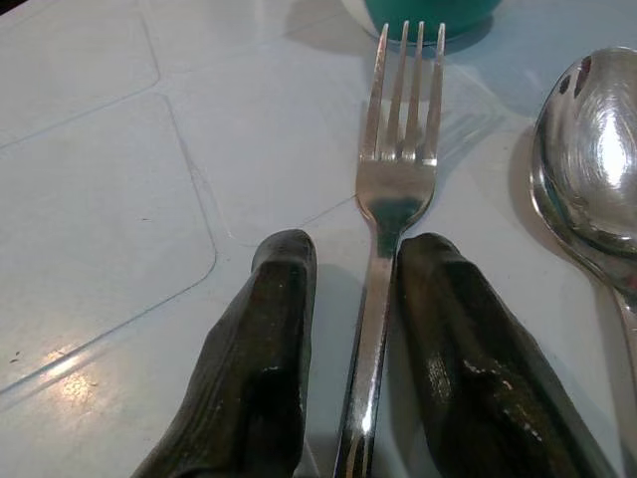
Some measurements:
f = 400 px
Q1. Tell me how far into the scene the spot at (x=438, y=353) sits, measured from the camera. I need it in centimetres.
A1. 7.1

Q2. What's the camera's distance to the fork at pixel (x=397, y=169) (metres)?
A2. 0.120

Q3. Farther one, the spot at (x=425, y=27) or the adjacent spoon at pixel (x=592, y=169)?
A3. spot at (x=425, y=27)

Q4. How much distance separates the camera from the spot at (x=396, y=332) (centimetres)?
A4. 9.4

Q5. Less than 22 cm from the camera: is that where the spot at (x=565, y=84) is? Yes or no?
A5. Yes

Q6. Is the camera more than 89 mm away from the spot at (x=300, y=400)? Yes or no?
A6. No

